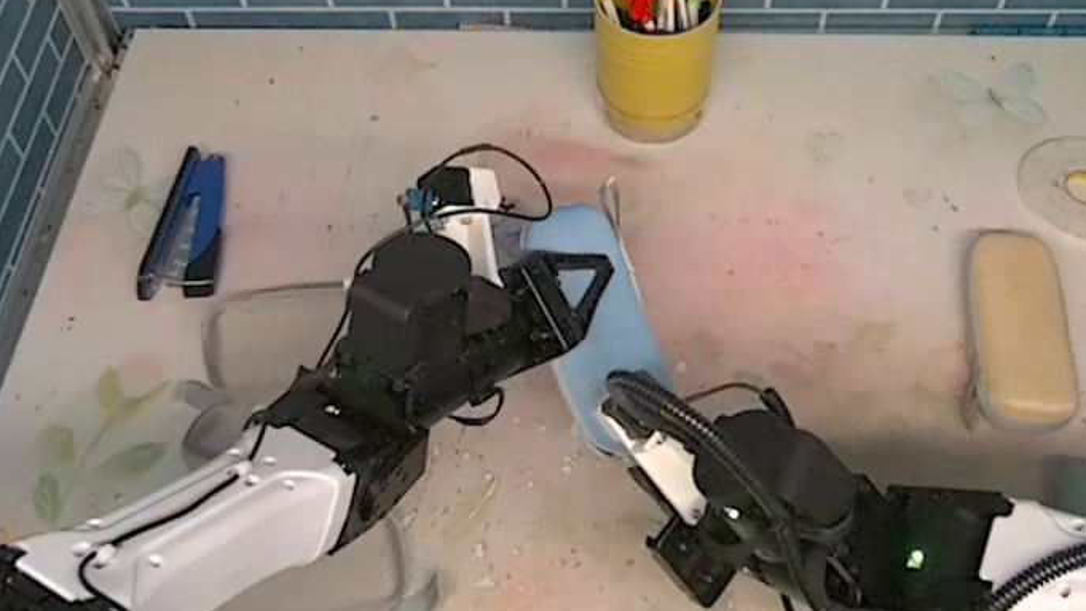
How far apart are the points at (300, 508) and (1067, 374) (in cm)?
63.8
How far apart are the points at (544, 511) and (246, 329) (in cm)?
29.1
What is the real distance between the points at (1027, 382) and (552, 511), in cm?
39.4
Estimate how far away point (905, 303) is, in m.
1.026
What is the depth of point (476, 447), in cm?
94.8
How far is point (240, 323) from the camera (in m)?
0.979
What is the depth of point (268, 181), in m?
1.111
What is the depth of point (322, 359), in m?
0.705
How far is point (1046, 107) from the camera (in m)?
1.187
